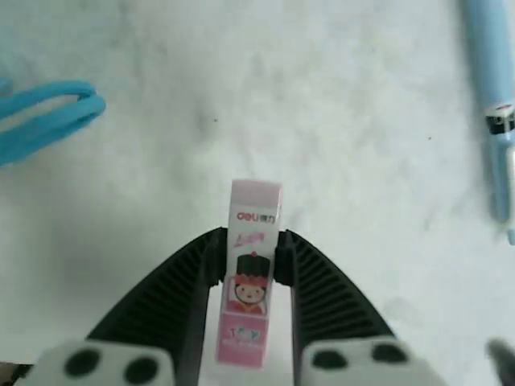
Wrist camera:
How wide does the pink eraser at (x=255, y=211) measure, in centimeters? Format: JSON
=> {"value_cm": 1.7}
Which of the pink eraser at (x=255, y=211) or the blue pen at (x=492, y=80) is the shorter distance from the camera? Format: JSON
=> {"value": "pink eraser"}
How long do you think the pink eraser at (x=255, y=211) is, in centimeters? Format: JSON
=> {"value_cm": 7.1}
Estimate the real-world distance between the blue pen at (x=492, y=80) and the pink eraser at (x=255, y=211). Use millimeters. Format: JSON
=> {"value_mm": 118}
